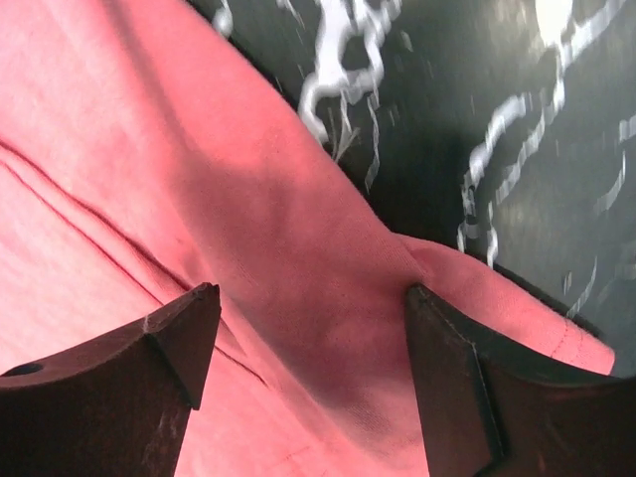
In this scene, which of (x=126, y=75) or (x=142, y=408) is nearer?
(x=142, y=408)

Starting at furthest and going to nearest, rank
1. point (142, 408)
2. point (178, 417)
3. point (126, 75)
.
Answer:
point (126, 75) → point (178, 417) → point (142, 408)

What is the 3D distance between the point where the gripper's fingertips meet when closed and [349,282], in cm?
1.5

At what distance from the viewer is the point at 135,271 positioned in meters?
0.166

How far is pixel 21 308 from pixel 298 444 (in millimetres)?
137

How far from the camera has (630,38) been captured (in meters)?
0.107

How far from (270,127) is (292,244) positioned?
0.038 metres

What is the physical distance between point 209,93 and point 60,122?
0.185ft

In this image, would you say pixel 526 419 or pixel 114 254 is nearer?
pixel 526 419

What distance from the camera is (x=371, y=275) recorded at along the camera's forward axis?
0.469 ft

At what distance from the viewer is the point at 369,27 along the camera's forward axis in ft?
0.394

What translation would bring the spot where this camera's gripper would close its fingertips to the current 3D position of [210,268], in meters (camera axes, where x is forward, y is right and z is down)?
(0.003, -0.035, -0.009)

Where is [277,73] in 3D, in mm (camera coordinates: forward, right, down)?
(131, -12, -50)

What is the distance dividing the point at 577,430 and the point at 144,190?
0.470 feet

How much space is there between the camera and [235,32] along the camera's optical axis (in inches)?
5.07

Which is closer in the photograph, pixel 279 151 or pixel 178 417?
pixel 178 417

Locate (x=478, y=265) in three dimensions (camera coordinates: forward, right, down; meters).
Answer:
(0.140, 0.053, 0.009)

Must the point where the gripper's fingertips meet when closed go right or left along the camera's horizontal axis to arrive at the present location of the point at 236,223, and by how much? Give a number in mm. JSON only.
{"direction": "left", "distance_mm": 24}

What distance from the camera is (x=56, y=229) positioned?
6.62 inches

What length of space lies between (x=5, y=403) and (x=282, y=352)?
110 mm

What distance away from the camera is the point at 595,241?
0.131 meters

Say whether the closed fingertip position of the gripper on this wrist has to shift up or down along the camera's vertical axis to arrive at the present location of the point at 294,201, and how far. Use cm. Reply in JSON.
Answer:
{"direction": "up", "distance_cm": 3.1}

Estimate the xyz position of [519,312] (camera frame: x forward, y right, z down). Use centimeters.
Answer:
(14.2, 6.8, 2.5)

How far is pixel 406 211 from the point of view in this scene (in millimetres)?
141

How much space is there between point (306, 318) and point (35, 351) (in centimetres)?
13.7

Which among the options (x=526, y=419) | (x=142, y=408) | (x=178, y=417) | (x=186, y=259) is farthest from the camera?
(x=186, y=259)

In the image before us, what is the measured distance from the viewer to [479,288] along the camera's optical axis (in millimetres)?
141
